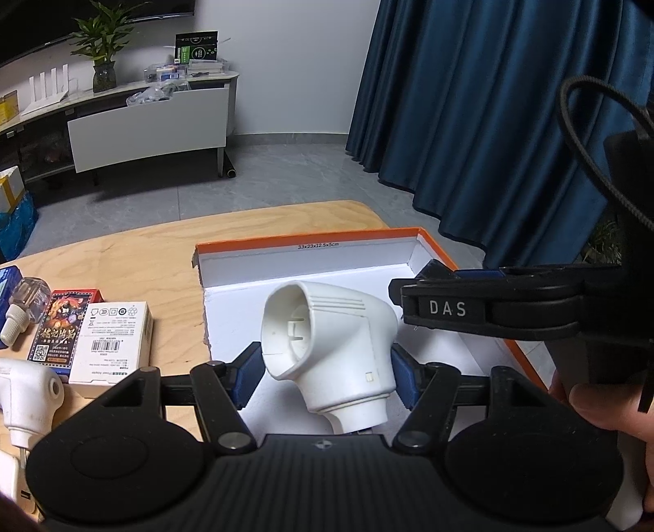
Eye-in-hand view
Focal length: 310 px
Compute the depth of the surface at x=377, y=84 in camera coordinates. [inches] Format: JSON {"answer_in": 51.1}
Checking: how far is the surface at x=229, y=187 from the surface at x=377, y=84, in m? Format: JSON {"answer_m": 0.896}
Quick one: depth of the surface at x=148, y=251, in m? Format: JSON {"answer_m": 0.293}
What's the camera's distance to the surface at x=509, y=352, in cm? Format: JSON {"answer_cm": 21.7}
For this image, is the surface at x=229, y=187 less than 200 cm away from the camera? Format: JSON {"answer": true}
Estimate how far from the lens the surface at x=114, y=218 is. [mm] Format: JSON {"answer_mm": 920}
